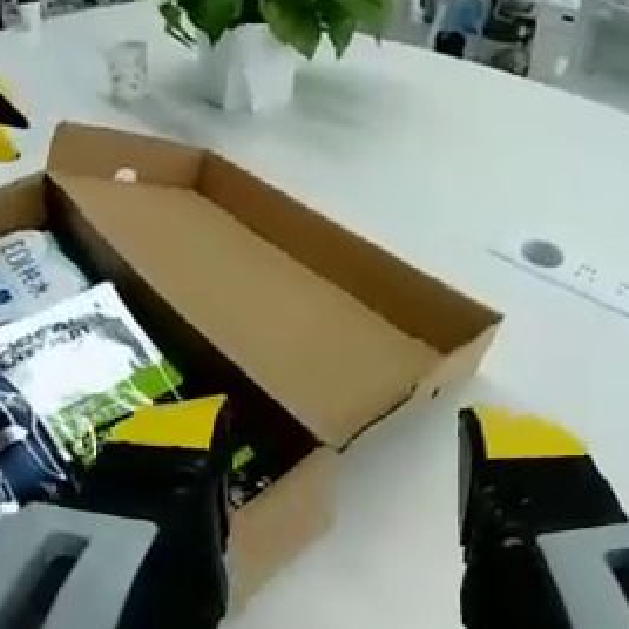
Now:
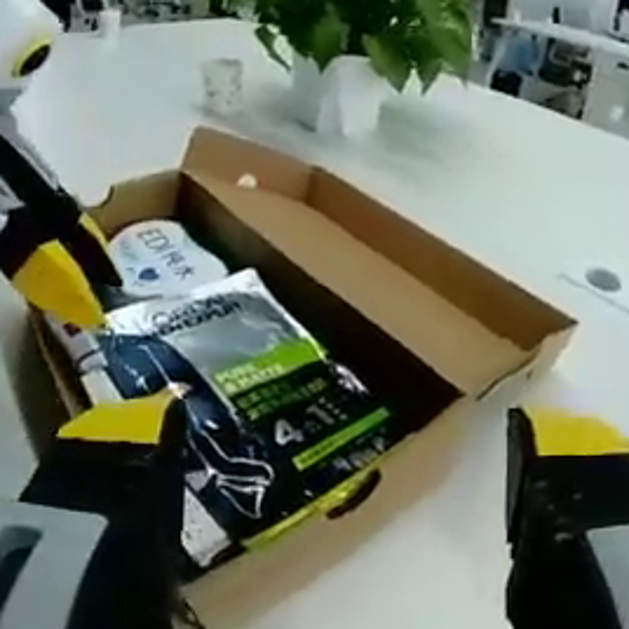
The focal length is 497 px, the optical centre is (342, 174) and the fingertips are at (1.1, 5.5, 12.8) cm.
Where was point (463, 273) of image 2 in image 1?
[370, 264]
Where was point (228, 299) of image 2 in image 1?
[78, 321]
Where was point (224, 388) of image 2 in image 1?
[60, 431]
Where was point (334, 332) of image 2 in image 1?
[193, 354]
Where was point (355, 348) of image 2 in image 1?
[217, 373]
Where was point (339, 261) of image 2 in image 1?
[223, 262]
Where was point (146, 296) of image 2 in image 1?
out of view
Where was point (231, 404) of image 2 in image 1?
[66, 451]
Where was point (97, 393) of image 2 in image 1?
out of view
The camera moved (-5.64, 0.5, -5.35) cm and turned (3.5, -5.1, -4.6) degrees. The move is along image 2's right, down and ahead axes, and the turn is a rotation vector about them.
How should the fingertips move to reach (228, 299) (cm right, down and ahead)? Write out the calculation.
Match in image 1: (78, 321)
Lens distortion: too large to triangulate
Depth by eye ≈ 28.9 cm
Right of the camera ≈ -6.9 cm
Down from the camera ≈ 7.6 cm
Offset = (right, down, depth) − fingertips = (-6.9, 7.6, 28.9) − (1.1, 5.5, 12.8) = (-8.0, 2.1, 16.1) cm
Between the fingers? no
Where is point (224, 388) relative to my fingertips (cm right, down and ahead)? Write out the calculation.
Match in image 1: (60, 431)
Lens distortion: too large to triangulate
Depth by eye ≈ 22.5 cm
Right of the camera ≈ -5.9 cm
Down from the camera ≈ 10.6 cm
Offset = (right, down, depth) − fingertips = (-5.9, 10.6, 22.5) − (1.1, 5.5, 12.8) = (-7.0, 5.1, 9.7) cm
Between the fingers? no
